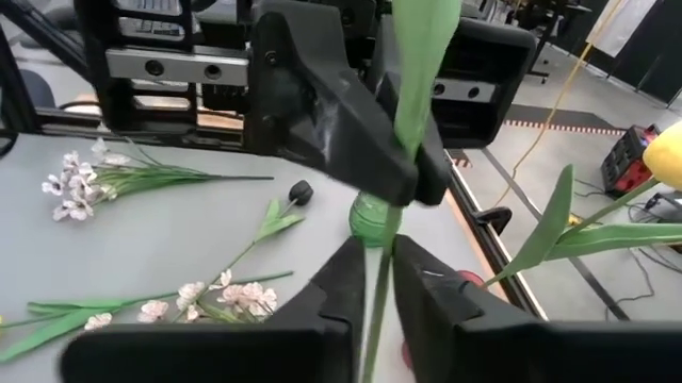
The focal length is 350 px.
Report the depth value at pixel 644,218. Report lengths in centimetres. 245.5 centimetres
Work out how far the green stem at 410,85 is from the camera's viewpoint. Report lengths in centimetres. 9.0 centimetres
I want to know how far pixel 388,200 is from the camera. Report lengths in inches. 3.8 inches
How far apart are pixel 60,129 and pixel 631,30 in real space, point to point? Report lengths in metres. 6.590 metres
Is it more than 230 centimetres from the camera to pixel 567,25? Yes
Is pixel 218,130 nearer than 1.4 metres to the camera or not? Yes
